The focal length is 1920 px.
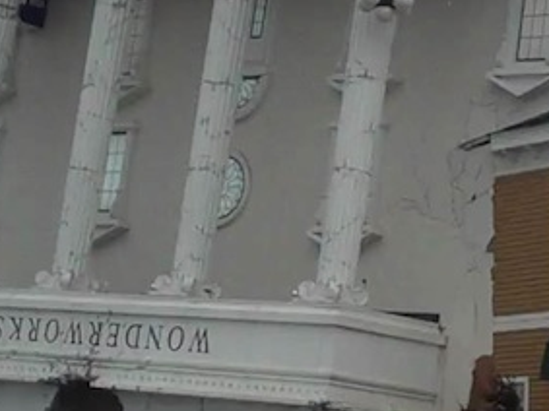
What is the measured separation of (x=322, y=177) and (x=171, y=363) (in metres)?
6.14

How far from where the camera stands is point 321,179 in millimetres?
41537

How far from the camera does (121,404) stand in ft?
129

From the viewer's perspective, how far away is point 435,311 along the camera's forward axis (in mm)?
39522

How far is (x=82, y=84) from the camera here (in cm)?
4414

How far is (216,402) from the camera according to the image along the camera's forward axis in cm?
3722

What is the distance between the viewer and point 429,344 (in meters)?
38.7

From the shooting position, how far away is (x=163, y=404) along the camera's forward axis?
38.0 meters

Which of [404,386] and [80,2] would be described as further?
[80,2]

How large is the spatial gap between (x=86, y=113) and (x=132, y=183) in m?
3.70

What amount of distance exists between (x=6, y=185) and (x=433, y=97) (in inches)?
479

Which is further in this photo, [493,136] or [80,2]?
[80,2]

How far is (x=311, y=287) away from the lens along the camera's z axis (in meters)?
36.9

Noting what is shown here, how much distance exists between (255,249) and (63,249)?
168 inches

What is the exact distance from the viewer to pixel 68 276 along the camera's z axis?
4067cm

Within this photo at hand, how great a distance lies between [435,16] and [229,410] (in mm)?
9682

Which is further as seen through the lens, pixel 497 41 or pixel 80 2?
pixel 80 2

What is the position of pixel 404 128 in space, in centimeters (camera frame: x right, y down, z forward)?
(275, -163, 4072)

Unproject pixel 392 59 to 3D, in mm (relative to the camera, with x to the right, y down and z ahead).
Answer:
(2534, -3146, 41162)

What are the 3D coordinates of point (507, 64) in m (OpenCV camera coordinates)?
(4.78, -2.89, 39.26)

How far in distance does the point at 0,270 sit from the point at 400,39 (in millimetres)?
12061
